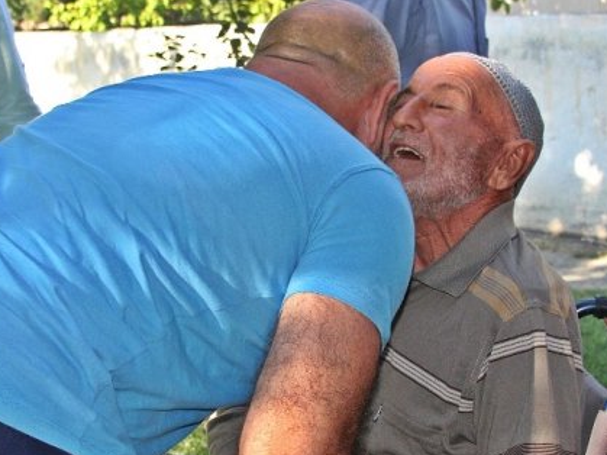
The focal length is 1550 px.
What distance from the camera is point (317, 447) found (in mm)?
2244

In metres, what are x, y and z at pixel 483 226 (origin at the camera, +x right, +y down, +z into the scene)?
(0.38, 0.00, 3.30)

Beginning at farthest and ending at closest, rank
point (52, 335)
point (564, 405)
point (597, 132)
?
point (597, 132) > point (564, 405) > point (52, 335)

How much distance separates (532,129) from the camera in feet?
11.5

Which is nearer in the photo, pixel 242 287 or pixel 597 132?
pixel 242 287

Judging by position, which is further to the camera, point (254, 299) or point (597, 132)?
point (597, 132)

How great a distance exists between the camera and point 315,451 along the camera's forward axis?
2.24 metres

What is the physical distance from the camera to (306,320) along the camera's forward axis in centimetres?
229

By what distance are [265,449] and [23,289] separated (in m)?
0.41

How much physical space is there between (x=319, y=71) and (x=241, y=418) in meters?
0.88

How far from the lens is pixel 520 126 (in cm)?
349

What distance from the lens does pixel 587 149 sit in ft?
36.7

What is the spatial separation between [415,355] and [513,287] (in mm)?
247

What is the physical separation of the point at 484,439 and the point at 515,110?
87 centimetres

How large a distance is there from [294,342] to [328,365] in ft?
0.20

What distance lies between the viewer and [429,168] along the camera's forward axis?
345 centimetres

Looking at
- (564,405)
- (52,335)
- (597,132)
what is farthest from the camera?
(597,132)

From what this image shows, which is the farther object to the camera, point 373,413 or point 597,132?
point 597,132

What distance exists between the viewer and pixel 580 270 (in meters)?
10.0

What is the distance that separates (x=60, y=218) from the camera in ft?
7.49

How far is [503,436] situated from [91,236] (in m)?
1.02

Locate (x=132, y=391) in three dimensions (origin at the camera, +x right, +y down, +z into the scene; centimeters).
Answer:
(-25, 24, 229)

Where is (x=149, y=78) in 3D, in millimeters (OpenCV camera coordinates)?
(-260, -252, 2651)
